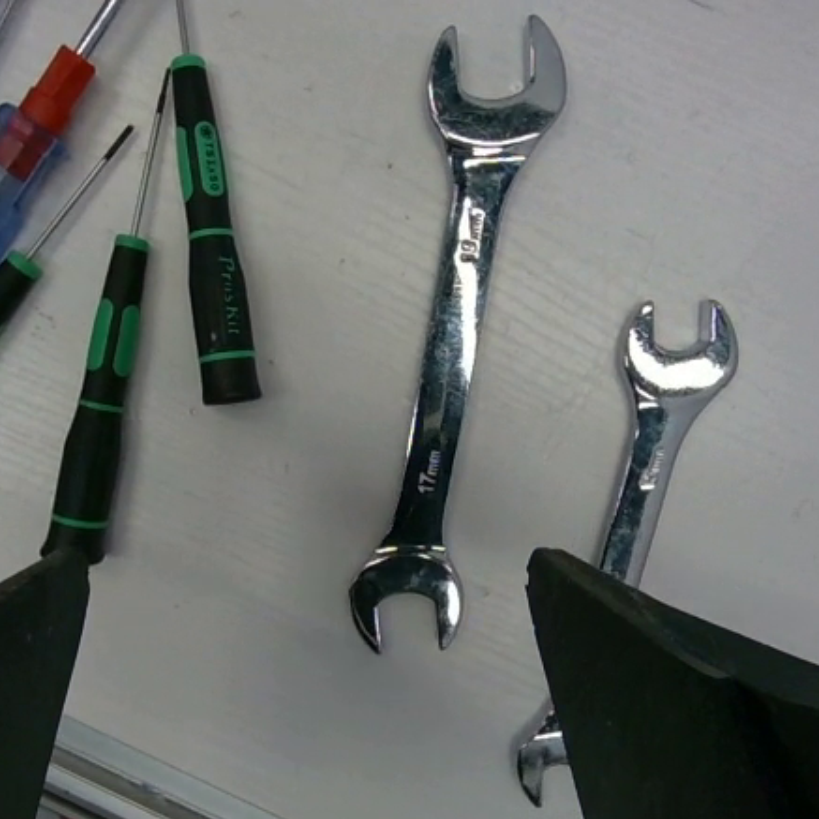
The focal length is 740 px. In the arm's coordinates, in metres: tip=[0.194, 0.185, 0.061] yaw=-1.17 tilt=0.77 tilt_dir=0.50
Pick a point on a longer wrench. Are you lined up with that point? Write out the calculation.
Longer wrench: at (488, 135)
Going straight down, the gripper lands at: (328, 512)
Offset right in the image ≈ 0.045 m
Offset up in the image ≈ 0.107 m
Image right, in the arm's axes = (cos(yaw), sin(yaw)) = (cos(-1.17), sin(-1.17)) = (0.390, -0.921)
Image up, in the arm's axes = (-sin(yaw), cos(yaw)) = (0.921, 0.390)
Move = offset right · image right + offset up · image up = 0.045 · (0.390, -0.921) + 0.107 · (0.921, 0.390) = (0.116, 0.000) m
New position = tip + move = (0.194, 0.185) + (0.116, 0.000) = (0.310, 0.185) m
Length of the move = √(0.116² + 0.000²) = 0.116 m
Lined up (within 0.02 m)? 0.116 ≥ 0.02, so no
